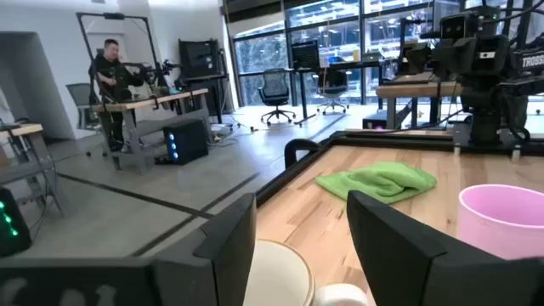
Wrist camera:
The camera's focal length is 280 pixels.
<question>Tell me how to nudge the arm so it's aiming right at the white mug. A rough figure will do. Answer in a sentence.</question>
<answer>The gripper is lined up with the white mug once it moves 6 mm left and 86 mm down.</answer>
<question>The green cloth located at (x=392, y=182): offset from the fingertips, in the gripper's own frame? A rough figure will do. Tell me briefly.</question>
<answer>Move 188 mm right, 146 mm down and 327 mm forward.</answer>
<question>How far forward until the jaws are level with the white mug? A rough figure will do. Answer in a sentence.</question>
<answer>In the gripper's forward direction, the gap from the tips to the white mug measures 47 mm.</answer>
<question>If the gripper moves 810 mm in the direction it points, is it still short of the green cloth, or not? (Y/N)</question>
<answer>N</answer>
